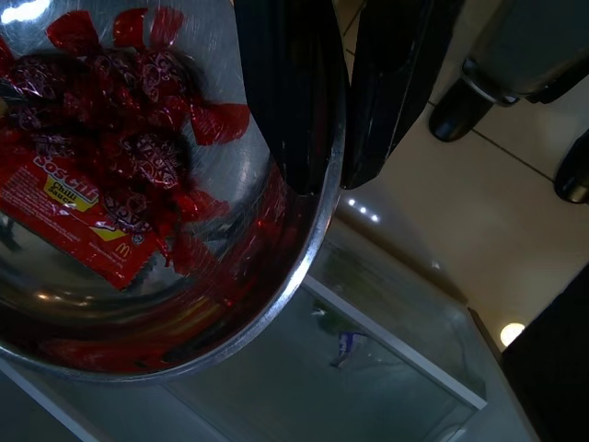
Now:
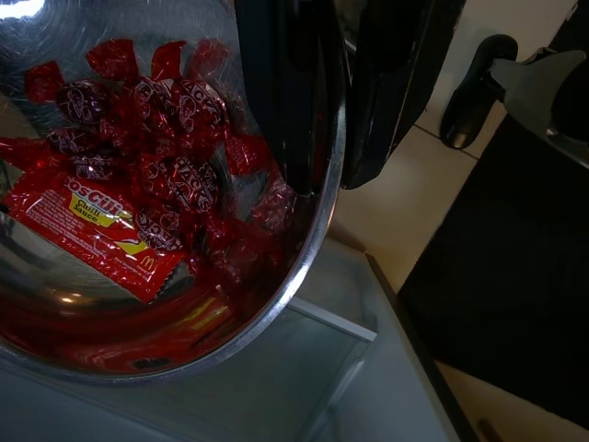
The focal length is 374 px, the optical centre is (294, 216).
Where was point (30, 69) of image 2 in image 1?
out of view
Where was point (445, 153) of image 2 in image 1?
hidden
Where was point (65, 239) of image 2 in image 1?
moved
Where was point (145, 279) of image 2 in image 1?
moved
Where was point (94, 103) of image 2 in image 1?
moved
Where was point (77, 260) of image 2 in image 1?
moved
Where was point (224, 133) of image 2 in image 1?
moved
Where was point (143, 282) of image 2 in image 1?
moved
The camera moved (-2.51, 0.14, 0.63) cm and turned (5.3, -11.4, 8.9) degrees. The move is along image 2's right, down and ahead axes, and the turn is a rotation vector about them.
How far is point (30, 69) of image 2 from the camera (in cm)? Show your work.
In image 1: out of view, so can't triangulate
Estimated depth ≈ 14.4 cm
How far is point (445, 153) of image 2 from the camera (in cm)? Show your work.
In image 1: hidden, so can't triangulate
Estimated depth ≈ 66.1 cm
